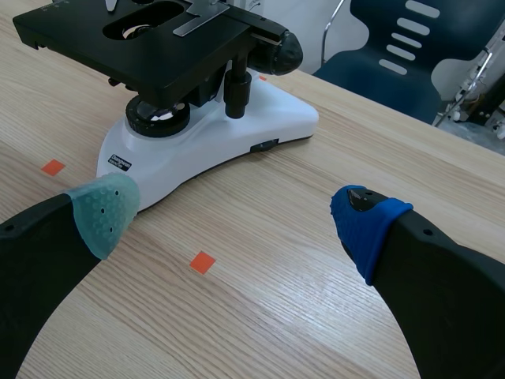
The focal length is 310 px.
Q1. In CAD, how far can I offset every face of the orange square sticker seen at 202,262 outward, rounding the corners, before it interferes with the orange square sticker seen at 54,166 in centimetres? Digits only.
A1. 19.6

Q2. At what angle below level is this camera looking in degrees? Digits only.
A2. 53

